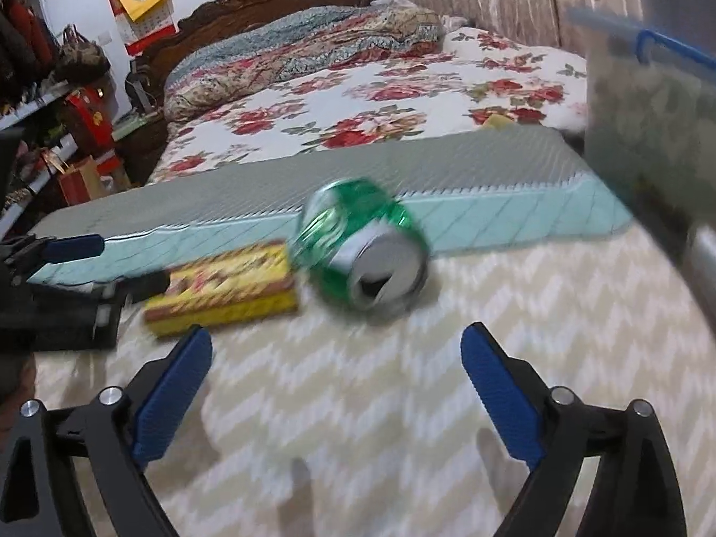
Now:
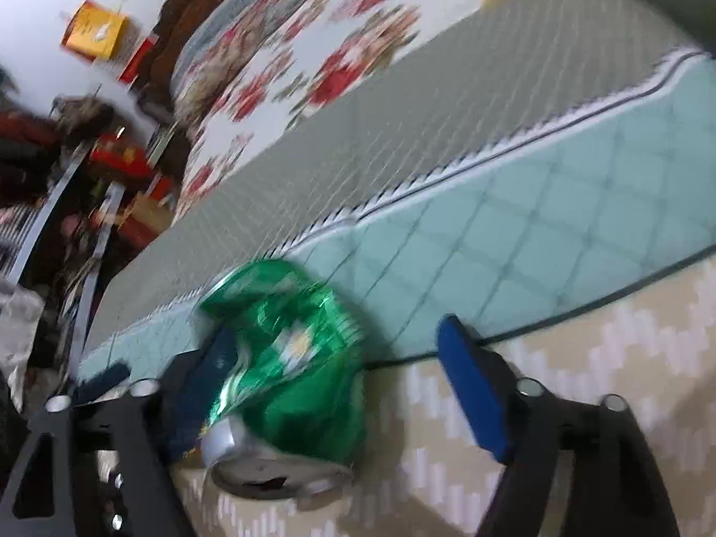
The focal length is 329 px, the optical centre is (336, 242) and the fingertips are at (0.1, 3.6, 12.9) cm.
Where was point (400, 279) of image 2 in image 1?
[430, 224]
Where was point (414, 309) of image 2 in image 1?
[439, 235]
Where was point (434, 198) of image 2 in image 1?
[446, 200]
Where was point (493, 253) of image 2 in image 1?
[478, 223]
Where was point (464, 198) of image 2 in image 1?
[462, 203]
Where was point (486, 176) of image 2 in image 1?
[474, 199]
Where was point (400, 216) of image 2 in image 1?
[427, 203]
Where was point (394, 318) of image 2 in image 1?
[429, 235]
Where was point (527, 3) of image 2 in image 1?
[510, 136]
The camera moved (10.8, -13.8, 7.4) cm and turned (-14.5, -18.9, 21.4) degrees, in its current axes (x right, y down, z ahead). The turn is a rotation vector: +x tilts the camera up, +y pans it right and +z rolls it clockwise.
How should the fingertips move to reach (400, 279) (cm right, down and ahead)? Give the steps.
In image 1: (430, 224)
Lens distortion: small
Without the rotation = (430, 224) rotated by (14.5, 18.9, -21.4) degrees = (539, 62)
Shift in y = 62 - 279 = -217 px
Pixels from centre = 62 - 242 = -180 px
Depth = (focal length · move down - pixels from centre · move ahead) / shift = (329 · (-13.8) - (-180) · 7.4) / (-217) = (-4540.2 - (-1332)) / (-217) = -3208.2 / (-217) = 14.8 cm
Right of the camera = (x - centre x) · depth / focal length = (400 - 336) · 14.8 / 329 = 2.9 cm
Down from the camera = (y - centre y) · depth / focal length = (279 - 242) · 14.8 / 329 = 1.7 cm
Offset = (right, down, depth) - fingertips = (2.9, 1.7, 14.8) - (0.1, 3.6, 12.9) = (2.8, -1.9, 1.9) cm
If I closed now, would that point be between the fingertips? no
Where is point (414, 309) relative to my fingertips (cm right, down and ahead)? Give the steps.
In image 1: (439, 235)
Lens distortion: small
Without the rotation = (439, 235) rotated by (14.5, 18.9, -21.4) degrees = (556, 70)
Shift in y = 70 - 309 = -239 px
Pixels from centre = 70 - 242 = -172 px
Depth = (focal length · move down - pixels from centre · move ahead) / shift = (329 · (-13.8) - (-172) · 7.4) / (-239) = (-4540.2 - (-1272.8)) / (-239) = -3267.4 / (-239) = 13.7 cm
Right of the camera ≈ 3.4 cm
Down from the camera ≈ 2.9 cm
Offset = (right, down, depth) - fingertips = (3.4, 2.9, 13.7) - (0.1, 3.6, 12.9) = (3.3, -0.7, 0.8) cm
If I closed now, would that point be between the fingertips? maybe
